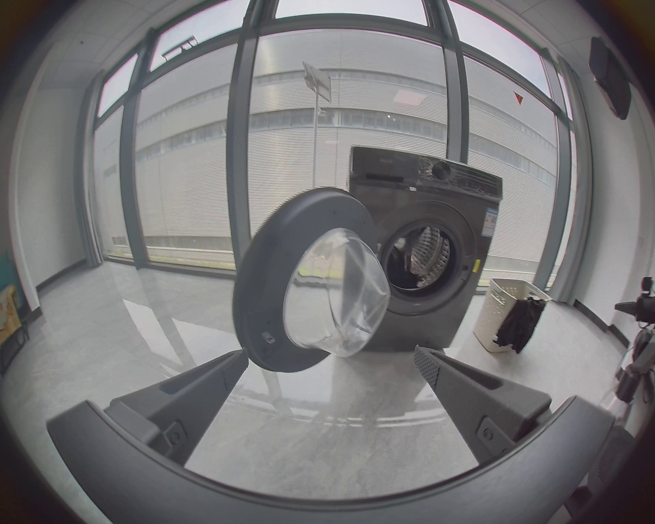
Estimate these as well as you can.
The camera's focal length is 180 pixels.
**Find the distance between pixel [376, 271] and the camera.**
Somewhere near 43.2 centimeters.

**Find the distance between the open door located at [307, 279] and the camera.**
Somewhere near 32.5 centimeters.

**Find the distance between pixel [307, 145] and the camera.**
Somewhere near 103.6 centimeters.

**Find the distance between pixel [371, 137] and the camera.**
Somewhere near 98.2 centimeters.

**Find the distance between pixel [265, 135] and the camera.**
Somewhere near 102.2 centimeters.

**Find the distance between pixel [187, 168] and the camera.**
Somewhere near 110.4 centimeters.

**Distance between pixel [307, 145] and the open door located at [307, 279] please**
roughly 107.4 centimeters

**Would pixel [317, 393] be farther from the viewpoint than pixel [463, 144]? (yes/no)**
No.

